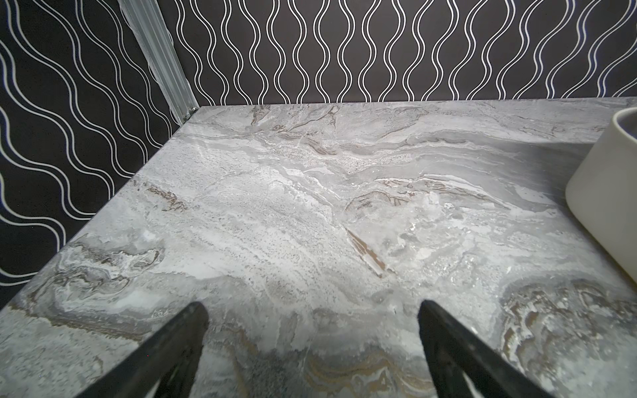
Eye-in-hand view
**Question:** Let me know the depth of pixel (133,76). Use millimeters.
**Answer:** Depth: 369 mm.

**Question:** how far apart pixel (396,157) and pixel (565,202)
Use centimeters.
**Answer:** They're about 16.3 cm apart.

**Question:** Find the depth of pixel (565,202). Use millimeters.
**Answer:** 217 mm from the camera.

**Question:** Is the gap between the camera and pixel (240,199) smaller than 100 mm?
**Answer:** no

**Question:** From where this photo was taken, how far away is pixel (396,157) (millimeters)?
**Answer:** 285 mm or so.

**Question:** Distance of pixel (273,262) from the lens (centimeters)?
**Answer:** About 19.2 cm from the camera.

